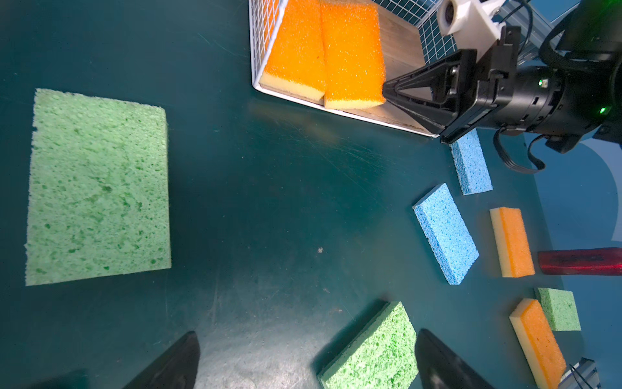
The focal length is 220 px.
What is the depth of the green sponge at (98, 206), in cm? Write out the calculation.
True span ≈ 11.2 cm
Edges: (98, 97), (98, 276)
Span in pixels = 276 - 97 = 179 px
Distance from the camera = focal length · true span / span in pixels = 220 · 11.2 / 179 = 13.8 cm
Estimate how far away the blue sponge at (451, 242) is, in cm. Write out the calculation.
True span ≈ 12.0 cm
Edges: (428, 193), (466, 273)
Span in pixels = √((466 - 428)² + (273 - 193)²) = 89 px
Distance from the camera = focal length · true span / span in pixels = 220 · 12.0 / 89 = 29.7 cm
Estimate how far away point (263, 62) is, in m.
0.194
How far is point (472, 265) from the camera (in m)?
0.347
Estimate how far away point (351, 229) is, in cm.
25.1
